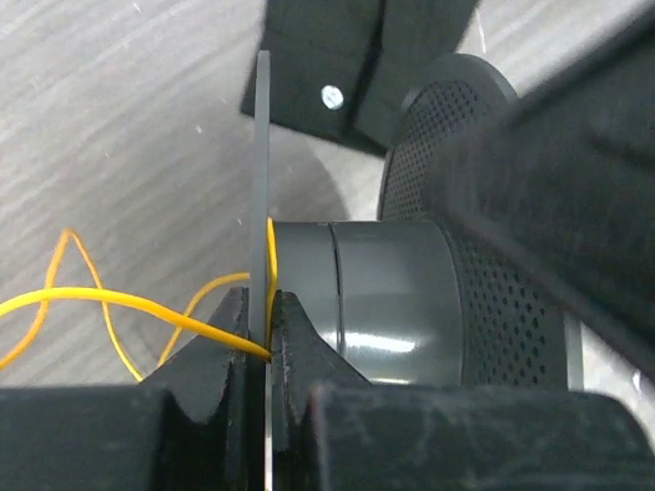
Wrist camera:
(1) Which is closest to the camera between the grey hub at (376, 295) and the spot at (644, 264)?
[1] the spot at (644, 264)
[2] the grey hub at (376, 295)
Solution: [1] the spot at (644, 264)
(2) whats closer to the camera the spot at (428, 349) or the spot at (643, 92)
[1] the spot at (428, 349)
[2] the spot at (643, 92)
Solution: [2] the spot at (643, 92)
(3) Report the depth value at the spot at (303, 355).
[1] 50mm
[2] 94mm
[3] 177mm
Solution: [2] 94mm
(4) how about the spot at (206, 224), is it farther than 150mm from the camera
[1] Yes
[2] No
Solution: [1] Yes
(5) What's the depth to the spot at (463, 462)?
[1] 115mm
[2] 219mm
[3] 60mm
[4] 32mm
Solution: [4] 32mm
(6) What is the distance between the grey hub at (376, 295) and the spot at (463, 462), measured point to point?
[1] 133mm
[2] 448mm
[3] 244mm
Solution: [1] 133mm
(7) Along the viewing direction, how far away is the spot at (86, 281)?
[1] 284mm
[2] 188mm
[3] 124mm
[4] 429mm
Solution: [1] 284mm
